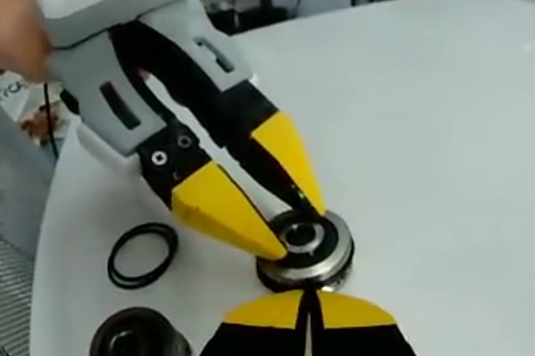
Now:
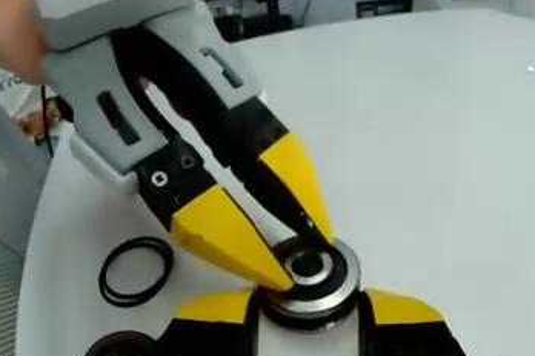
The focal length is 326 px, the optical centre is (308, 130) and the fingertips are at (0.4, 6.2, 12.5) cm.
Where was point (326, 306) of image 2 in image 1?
[319, 272]
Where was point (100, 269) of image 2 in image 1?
[108, 256]
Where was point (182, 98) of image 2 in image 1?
[178, 86]
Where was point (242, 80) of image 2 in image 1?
[233, 65]
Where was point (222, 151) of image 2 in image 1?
[217, 132]
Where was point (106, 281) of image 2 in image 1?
[115, 267]
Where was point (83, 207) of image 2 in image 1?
[90, 197]
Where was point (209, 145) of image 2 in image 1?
[205, 127]
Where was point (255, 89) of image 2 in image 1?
[247, 73]
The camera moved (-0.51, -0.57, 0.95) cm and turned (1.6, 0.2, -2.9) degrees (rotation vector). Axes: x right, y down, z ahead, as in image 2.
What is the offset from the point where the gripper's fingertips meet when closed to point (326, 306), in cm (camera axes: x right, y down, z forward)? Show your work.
Same point in image 1: (319, 272)
Lens distortion: too large to triangulate
Depth by eye ≈ 10.8 cm
Right of the camera ≈ 0.7 cm
Down from the camera ≈ 6.6 cm
From the fingertips = (right, down, depth) - fingertips = (0.7, 6.6, 10.8) - (0.4, 6.2, 12.5) = (0.3, 0.4, -1.7) cm
Between the fingers? yes
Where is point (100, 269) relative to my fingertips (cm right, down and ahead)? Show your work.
Same point in image 1: (108, 256)
Lens distortion: too large to triangulate
Depth by eye ≈ 13.9 cm
Right of the camera ≈ -11.3 cm
Down from the camera ≈ 7.6 cm
From the fingertips = (right, down, depth) - fingertips = (-11.3, 7.6, 13.9) - (0.4, 6.2, 12.5) = (-11.7, 1.4, 1.4) cm
Between the fingers? no
